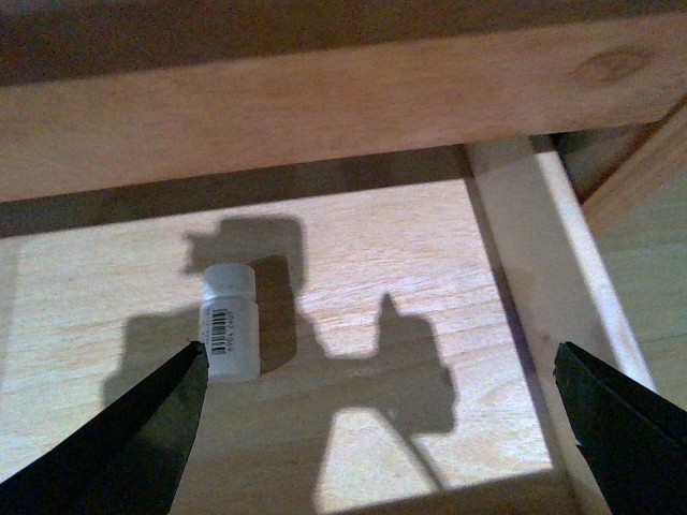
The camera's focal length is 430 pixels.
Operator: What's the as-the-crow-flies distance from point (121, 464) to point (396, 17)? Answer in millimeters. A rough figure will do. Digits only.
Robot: 104
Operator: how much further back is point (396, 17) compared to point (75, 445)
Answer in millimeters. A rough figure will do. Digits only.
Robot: 31
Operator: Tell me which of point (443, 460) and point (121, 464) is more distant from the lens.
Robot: point (443, 460)
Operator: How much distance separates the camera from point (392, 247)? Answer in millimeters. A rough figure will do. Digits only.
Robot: 252
